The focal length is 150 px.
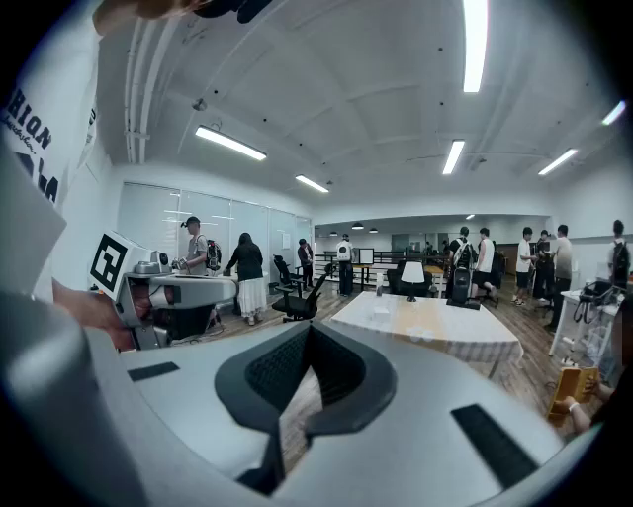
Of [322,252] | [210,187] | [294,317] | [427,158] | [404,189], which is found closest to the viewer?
[294,317]

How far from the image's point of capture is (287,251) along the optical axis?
4499 millimetres

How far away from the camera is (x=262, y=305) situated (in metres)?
2.36

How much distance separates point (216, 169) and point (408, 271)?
3.84 meters

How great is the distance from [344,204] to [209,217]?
152.16 inches

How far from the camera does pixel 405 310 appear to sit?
3.423 ft

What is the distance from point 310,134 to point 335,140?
0.61 meters

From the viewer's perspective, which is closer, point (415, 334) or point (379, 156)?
point (415, 334)

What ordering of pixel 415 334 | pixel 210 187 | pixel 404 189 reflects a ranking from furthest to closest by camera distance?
1. pixel 404 189
2. pixel 210 187
3. pixel 415 334

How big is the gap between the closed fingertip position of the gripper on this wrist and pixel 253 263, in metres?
2.38

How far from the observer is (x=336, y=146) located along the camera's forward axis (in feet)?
10.36

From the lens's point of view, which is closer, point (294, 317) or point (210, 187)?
point (294, 317)

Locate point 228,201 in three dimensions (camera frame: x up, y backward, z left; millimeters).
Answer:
(1071, -2980, 1902)

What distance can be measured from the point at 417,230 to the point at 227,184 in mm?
6011

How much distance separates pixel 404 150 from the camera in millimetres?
2958

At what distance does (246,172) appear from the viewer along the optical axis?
3.27 metres

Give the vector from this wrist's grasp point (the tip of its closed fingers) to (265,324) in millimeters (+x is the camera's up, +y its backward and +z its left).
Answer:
(-1176, -2147, 801)

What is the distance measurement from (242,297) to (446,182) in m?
5.33

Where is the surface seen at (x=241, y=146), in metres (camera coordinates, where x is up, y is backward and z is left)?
(1.593, -1.897, 1.118)

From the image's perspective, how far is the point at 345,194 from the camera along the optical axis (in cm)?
472.2

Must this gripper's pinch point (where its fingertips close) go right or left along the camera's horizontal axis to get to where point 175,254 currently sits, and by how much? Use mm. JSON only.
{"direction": "left", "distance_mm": 2483}

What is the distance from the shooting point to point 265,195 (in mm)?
3800

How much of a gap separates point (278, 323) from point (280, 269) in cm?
179.2

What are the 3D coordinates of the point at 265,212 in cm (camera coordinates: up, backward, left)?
(99.2, -381.0, 130.4)

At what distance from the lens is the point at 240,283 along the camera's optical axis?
221.0 centimetres

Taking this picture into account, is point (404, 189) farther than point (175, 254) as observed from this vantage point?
Yes

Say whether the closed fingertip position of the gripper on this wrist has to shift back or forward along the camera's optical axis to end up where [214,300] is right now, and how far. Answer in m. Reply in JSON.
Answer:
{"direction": "forward", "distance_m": 0.035}
